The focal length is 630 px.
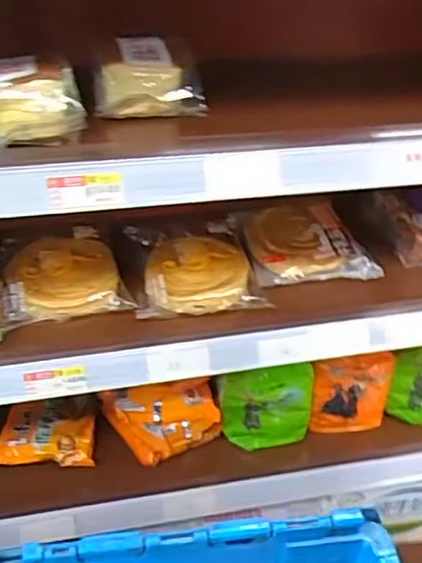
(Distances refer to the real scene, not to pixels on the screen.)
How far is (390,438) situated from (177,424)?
346mm

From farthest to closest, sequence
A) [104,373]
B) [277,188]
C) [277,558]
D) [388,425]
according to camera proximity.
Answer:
[388,425] > [104,373] > [277,188] > [277,558]

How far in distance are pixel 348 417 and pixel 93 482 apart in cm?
38.9

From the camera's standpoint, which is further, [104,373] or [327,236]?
[327,236]

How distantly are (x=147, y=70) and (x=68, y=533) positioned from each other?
593 mm

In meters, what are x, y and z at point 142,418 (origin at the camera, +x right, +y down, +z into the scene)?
(-0.092, 0.184, 0.844)

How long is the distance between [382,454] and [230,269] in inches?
15.54

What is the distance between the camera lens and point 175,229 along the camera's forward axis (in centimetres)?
82.7

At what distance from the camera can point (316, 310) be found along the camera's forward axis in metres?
0.804

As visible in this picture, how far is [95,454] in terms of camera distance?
87.8 cm

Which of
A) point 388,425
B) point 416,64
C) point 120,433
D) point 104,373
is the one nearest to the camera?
point 104,373

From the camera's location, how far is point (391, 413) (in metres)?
0.986

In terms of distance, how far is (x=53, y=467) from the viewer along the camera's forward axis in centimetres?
86.1

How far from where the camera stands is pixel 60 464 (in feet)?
2.826

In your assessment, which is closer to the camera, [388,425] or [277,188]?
[277,188]

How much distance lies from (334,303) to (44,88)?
0.453 m

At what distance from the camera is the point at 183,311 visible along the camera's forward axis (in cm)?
72.3

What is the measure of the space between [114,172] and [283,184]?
0.158 metres

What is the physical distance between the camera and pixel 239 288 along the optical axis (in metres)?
0.742

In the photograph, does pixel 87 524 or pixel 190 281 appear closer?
pixel 190 281

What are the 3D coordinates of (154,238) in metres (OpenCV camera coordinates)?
(-0.075, -0.056, 0.826)

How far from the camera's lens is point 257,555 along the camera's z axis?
1.664ft

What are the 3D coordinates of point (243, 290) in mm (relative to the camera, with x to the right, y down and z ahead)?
(39, 10, 740)
